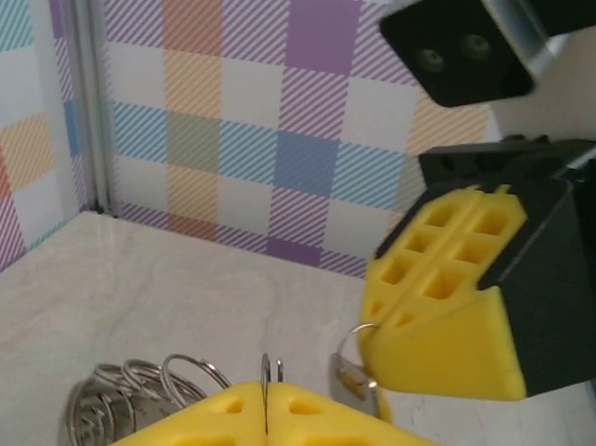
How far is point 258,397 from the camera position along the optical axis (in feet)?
0.271

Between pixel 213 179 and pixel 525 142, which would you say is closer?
pixel 525 142

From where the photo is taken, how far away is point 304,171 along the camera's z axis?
69.8 cm

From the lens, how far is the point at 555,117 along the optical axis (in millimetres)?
164

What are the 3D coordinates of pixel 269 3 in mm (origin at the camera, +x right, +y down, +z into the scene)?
(-36, -275, 600)

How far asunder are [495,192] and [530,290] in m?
0.035

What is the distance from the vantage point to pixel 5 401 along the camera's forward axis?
0.432 metres

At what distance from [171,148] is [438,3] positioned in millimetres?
643

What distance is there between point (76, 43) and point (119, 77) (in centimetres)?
7.3

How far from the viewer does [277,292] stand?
2.038 feet

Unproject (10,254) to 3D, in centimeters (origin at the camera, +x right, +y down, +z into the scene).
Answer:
(-39.3, 4.4, 62.7)

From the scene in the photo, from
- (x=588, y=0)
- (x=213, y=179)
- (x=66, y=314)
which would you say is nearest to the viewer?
(x=588, y=0)

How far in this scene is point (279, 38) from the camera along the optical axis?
618mm

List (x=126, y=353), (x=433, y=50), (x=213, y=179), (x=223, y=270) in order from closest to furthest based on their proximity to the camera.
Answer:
(x=433, y=50) < (x=126, y=353) < (x=223, y=270) < (x=213, y=179)

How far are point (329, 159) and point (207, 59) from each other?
218mm

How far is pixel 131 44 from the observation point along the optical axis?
66.9 cm

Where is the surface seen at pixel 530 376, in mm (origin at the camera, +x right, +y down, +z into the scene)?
(61, 41, 130)

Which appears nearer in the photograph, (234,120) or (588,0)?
(588,0)

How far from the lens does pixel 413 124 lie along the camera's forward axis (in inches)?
24.78

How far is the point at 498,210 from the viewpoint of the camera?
5.56 inches

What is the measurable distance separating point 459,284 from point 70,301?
53.9 cm

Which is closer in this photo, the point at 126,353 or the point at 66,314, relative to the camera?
the point at 126,353

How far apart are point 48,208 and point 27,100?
0.531 ft
